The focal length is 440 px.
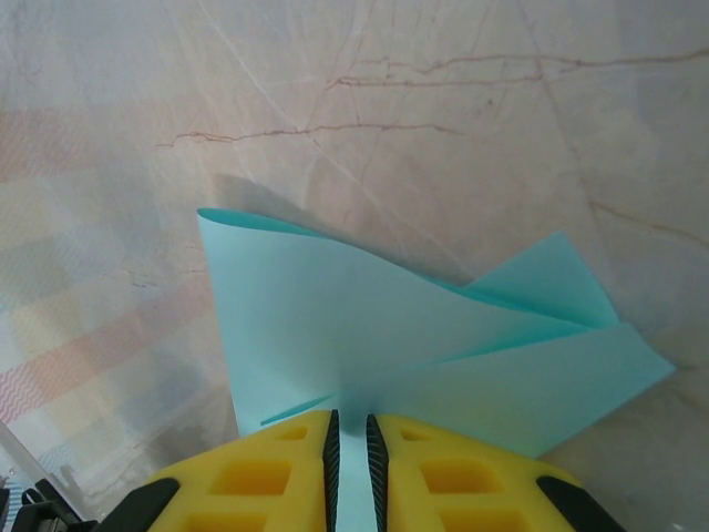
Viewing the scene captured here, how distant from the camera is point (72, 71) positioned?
0.111 metres

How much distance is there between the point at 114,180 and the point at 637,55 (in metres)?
0.122

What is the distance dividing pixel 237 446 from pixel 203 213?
5.0 cm

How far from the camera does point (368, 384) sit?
0.088m

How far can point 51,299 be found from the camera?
202mm

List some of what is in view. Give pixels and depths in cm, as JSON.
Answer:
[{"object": "paper", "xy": [366, 334], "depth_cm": 8.3}]

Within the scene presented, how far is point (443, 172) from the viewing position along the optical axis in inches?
2.43

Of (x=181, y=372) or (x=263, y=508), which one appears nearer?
(x=263, y=508)

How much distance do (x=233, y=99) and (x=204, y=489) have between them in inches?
2.58

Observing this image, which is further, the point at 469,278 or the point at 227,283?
the point at 227,283

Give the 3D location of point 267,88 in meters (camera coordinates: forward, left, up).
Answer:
(0.075, 0.014, 0.031)

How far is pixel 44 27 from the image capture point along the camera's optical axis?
0.363ft

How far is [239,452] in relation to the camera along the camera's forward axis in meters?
0.070

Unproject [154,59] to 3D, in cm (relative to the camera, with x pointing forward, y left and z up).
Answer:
(9.0, 4.1, 4.3)

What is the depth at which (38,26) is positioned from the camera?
0.369 ft

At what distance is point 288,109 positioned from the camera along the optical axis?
0.242 feet

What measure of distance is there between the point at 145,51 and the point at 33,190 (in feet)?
0.339

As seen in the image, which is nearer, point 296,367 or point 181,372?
point 296,367
